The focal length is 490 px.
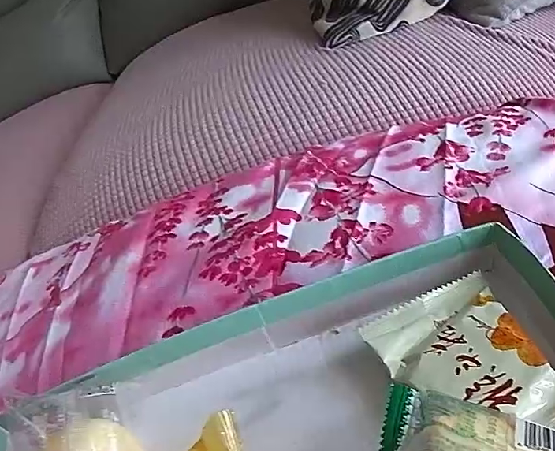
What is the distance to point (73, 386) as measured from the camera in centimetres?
21.7

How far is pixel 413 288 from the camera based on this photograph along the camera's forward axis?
223mm

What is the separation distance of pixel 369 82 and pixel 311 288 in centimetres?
26.1

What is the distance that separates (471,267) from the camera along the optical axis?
8.71 inches

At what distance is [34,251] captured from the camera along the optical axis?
0.457 m

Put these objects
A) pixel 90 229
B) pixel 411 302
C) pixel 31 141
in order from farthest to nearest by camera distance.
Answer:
pixel 31 141, pixel 90 229, pixel 411 302

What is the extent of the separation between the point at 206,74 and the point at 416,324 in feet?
1.404

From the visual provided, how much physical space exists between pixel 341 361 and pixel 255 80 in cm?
34.1

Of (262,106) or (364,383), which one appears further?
(262,106)

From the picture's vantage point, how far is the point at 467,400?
16.0cm

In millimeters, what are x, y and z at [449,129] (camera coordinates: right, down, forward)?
(122, -74, 337)

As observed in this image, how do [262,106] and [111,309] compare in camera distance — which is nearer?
[111,309]

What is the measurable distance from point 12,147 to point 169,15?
1.158 ft

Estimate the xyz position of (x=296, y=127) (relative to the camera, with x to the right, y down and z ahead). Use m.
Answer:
(0.013, -0.082, 0.399)

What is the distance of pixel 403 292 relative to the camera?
0.224 metres

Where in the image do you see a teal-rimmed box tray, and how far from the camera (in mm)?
[311,296], 221 mm

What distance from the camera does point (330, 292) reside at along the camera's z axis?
0.726 feet

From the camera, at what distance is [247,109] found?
0.439 meters
